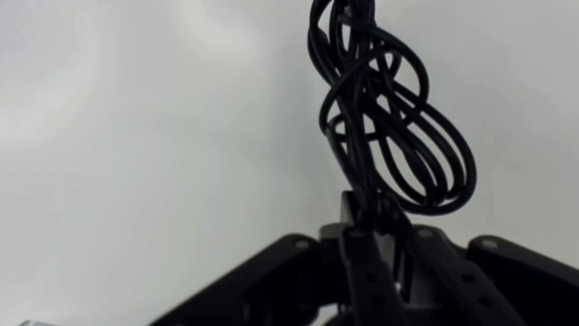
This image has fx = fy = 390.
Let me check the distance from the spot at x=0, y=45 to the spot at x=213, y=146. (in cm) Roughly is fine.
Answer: approx 16cm
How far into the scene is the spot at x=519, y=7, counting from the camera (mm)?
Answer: Its depth is about 274mm.
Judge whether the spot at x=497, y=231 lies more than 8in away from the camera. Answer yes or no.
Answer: yes
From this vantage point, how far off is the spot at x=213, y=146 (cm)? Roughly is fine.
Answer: It's roughly 29cm from the lens.
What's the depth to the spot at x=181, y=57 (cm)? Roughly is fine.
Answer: It's 28cm away.
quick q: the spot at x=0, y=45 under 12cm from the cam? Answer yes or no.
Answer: no
